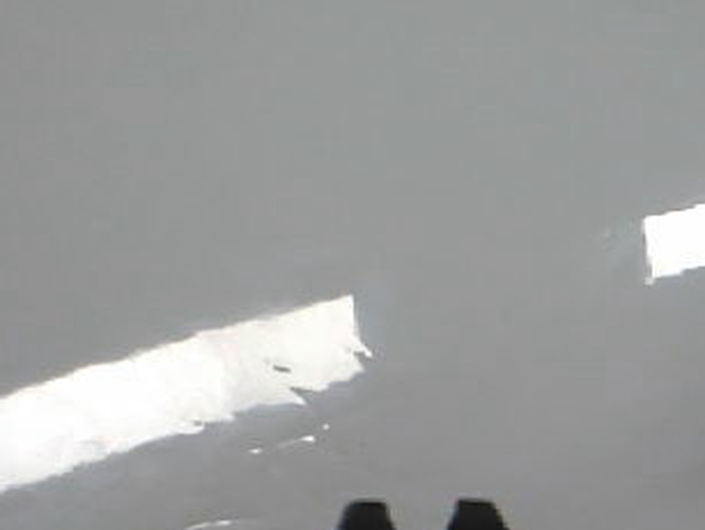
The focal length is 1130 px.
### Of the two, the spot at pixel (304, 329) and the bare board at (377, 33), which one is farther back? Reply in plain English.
Given the spot at pixel (304, 329) and the bare board at (377, 33), the farther one from the lens is the bare board at (377, 33).

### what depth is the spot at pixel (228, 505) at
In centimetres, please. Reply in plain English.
The spot at pixel (228, 505) appears at a camera distance of 28.2 cm.

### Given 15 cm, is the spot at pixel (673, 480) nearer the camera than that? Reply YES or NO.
NO

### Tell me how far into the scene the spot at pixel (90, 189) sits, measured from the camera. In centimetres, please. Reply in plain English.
The camera is separated from the spot at pixel (90, 189) by 31.5 cm.

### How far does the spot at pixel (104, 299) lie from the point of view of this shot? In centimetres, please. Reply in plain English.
The distance between the lens and the spot at pixel (104, 299) is 29.9 cm.

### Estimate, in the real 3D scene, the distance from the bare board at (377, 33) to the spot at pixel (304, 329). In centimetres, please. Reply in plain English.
Measured point to point, the bare board at (377, 33) and the spot at pixel (304, 329) are 12.7 cm apart.

